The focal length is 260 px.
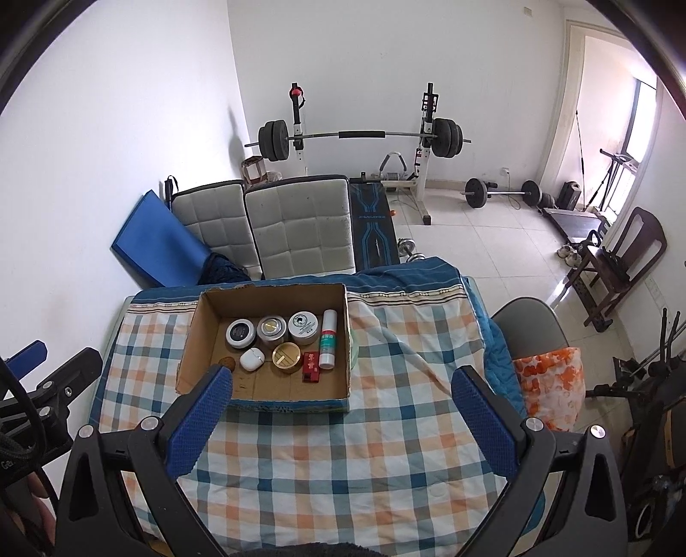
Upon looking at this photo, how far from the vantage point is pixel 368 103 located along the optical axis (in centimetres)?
169.8

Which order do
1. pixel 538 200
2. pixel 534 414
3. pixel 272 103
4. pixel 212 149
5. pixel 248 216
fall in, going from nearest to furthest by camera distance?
pixel 534 414, pixel 248 216, pixel 212 149, pixel 272 103, pixel 538 200

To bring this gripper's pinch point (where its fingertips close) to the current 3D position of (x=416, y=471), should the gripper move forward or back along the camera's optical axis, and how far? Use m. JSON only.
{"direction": "forward", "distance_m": 0.255}

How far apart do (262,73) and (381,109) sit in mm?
992

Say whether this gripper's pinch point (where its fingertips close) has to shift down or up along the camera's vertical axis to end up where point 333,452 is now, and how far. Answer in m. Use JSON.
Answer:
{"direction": "down", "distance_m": 0.263}

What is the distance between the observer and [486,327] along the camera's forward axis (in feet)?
1.71

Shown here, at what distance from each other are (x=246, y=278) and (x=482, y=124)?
7.511 ft

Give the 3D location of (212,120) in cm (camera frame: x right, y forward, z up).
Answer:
(-79.1, 125.1, 105.4)

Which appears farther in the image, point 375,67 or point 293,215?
point 375,67

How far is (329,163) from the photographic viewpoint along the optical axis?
2.04 meters

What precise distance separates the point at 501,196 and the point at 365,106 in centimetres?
165.9

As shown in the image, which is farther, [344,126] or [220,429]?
[344,126]

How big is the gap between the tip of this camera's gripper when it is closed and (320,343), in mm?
421

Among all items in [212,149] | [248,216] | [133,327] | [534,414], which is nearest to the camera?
[534,414]

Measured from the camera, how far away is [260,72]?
4.744 feet

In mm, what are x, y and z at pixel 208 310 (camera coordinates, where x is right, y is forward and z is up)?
(-309, 562, -47)

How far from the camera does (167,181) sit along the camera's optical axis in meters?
0.89

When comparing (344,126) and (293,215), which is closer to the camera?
(293,215)

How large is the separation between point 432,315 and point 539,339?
272 mm

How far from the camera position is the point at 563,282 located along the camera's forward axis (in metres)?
1.54

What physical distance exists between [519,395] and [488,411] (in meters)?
0.54

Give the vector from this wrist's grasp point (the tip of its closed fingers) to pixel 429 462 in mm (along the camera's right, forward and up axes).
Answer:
(163, 263, -283)

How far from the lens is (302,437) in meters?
0.44

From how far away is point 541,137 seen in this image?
1725 mm

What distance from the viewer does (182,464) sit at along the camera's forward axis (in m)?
0.06

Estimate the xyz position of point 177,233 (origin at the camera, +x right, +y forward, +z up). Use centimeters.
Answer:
(-66.6, 91.7, 23.3)

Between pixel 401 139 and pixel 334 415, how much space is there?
2.10 metres
